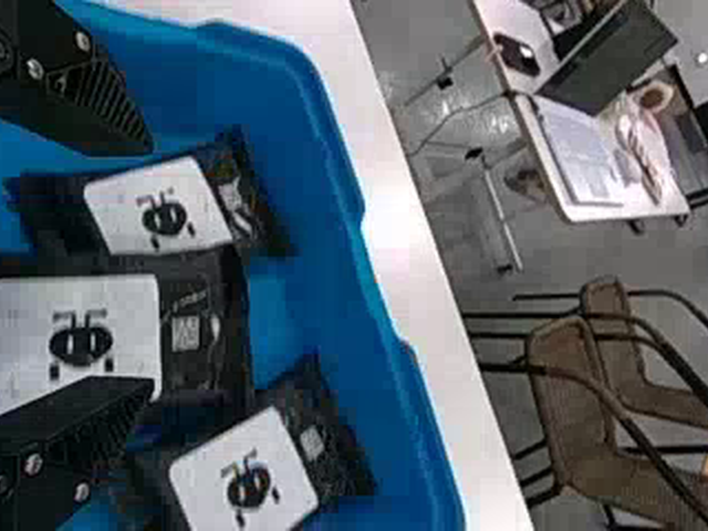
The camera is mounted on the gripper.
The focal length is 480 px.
**Identify whichever of pixel (78,332) and pixel (640,381) lies farther from the camera.**
pixel (640,381)

**Depth of pixel (282,465) from the viewer? Give it in centimeters. Roughly is fine. Don't use digits.**
twenty-six centimetres

**What is the distance between the camera and pixel (390,80)? Give it in centimeters. Roughly is fine. Don't use digits.**
two hundred centimetres

